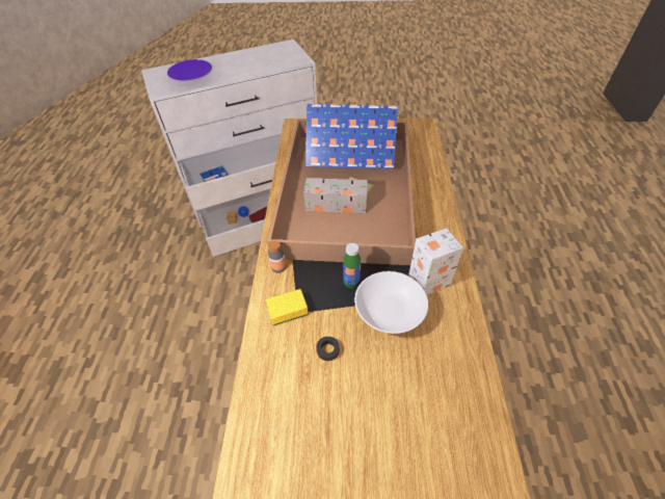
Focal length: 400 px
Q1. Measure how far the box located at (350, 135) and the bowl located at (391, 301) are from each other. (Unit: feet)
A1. approx. 1.9 ft

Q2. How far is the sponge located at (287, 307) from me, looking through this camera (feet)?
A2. approx. 3.3 ft

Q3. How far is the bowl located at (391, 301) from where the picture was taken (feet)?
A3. approx. 3.4 ft

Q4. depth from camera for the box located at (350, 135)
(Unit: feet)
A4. approx. 4.4 ft

